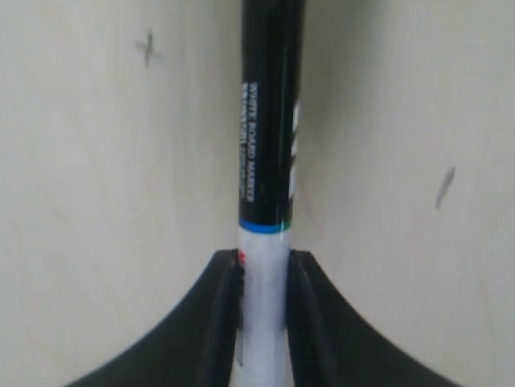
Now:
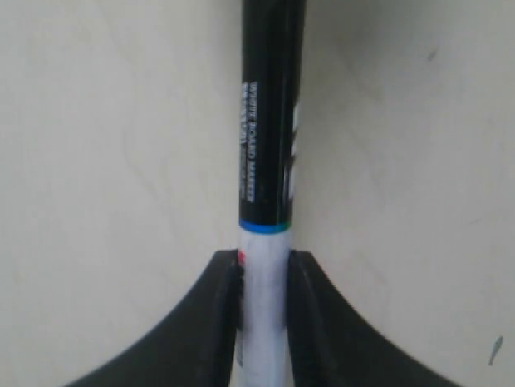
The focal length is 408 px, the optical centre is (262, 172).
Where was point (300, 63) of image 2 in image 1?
moved
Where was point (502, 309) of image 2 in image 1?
[448, 123]
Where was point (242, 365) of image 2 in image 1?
moved
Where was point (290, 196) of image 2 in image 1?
moved
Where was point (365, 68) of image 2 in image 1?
out of view
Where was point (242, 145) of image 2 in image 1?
moved
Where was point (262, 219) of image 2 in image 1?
moved
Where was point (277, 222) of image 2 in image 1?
moved
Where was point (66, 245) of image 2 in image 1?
out of view
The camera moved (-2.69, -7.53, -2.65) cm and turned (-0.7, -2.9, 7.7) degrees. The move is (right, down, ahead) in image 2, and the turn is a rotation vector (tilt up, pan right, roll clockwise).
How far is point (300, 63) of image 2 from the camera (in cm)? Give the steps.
In image 1: it moved, so can't triangulate
Depth ≈ 9.2 cm
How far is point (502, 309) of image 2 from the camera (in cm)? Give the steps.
In image 1: (448, 123)
Lens distortion: small
With the camera's turn undone = (448, 123) rotated by (0.7, 2.9, -7.7) degrees = (465, 90)
Shift in y = 90 - 309 = -219 px
Pixels from centre = 90 - 172 = -82 px
Depth = (focal length * move down - pixels from centre * move ahead) / shift = (408 * (-7.53) - (-82) * (-2.65)) / (-219) = (-3072.24 - 217.3) / (-219) = -3289.54 / (-219) = 15.0 cm
